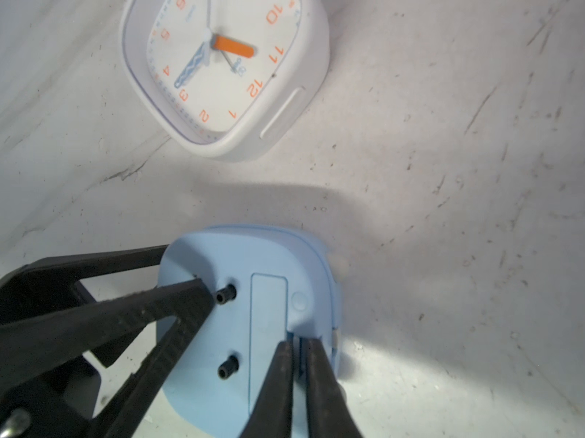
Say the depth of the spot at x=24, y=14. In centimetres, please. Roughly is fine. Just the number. 26
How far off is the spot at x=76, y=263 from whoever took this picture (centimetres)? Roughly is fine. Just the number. 13
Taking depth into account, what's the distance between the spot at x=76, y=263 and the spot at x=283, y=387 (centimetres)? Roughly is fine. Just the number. 12
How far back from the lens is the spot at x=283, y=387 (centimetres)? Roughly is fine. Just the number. 7
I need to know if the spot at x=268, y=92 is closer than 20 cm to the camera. Yes
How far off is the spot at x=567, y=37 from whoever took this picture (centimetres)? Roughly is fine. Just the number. 9
